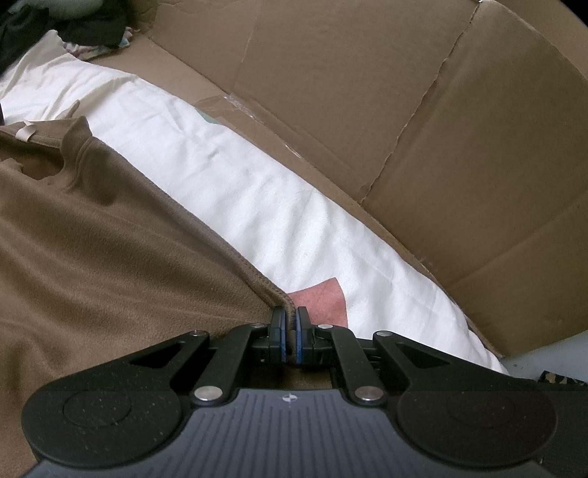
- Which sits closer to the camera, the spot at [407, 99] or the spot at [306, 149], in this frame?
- the spot at [407, 99]
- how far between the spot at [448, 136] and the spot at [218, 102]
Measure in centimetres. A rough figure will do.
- about 25 centimeters
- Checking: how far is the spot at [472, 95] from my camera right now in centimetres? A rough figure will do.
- about 12 centimeters
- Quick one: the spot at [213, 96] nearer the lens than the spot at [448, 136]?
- no
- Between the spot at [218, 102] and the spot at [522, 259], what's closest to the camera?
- the spot at [522, 259]
